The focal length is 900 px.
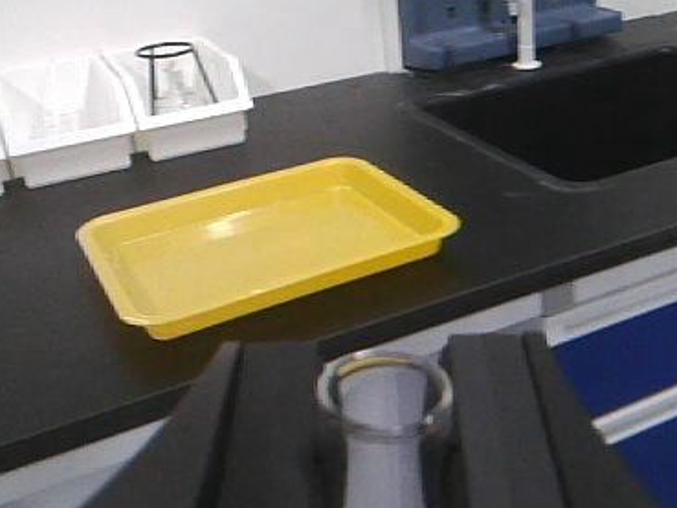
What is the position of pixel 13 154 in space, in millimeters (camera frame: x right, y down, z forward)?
(-393, -122, 1118)

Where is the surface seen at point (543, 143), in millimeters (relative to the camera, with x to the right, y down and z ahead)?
(332, -178, 1442)

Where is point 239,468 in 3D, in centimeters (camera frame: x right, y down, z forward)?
(-1.0, 2.3, 9.9)

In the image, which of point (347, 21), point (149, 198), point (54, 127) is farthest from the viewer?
point (347, 21)

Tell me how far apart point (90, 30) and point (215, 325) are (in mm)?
695

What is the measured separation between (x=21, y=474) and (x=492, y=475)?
2.202 feet

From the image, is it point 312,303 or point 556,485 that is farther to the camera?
point 312,303

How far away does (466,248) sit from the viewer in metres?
0.893

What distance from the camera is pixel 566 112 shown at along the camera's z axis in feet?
4.728

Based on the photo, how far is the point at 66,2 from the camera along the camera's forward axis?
1290 millimetres

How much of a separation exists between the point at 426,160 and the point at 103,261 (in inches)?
16.87

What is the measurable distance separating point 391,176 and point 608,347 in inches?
11.49

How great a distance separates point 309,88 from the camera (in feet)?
4.805

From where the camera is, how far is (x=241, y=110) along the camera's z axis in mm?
1207

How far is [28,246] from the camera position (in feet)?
3.293

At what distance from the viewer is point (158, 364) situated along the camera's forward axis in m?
0.761

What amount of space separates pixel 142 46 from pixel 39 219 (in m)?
0.347

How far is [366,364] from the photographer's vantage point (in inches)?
4.61

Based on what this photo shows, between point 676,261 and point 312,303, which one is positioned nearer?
point 312,303

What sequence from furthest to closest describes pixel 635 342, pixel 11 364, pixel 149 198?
pixel 149 198 → pixel 635 342 → pixel 11 364

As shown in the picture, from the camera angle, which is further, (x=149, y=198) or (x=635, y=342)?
(x=149, y=198)

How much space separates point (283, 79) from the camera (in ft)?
4.800

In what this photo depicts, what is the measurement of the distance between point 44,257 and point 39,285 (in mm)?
61
